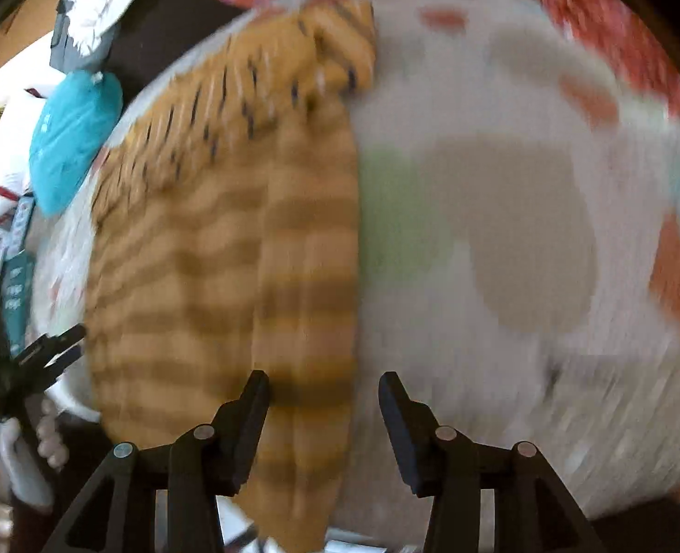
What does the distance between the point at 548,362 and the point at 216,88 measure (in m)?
0.351

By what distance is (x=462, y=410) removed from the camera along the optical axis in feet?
0.373

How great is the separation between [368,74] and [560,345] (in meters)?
0.215

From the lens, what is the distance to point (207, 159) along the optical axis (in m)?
0.207

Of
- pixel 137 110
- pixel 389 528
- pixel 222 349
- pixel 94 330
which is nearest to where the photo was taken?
pixel 389 528

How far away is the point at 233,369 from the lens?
15.3cm

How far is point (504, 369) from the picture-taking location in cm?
11.0

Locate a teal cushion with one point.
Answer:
(74,138)

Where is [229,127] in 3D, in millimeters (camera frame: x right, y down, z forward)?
(-91, -129, 205)

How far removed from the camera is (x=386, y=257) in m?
0.146

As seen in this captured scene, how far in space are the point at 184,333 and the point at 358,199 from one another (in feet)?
0.460

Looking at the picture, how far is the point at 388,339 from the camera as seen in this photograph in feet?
0.442

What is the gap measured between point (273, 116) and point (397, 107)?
0.090 metres

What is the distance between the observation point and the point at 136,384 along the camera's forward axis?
18.2 centimetres

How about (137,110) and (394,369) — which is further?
(137,110)

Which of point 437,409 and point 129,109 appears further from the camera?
point 129,109

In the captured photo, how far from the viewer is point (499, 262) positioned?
124 mm

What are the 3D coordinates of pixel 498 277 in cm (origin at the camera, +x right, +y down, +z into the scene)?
(7.6, -0.1, 12.2)
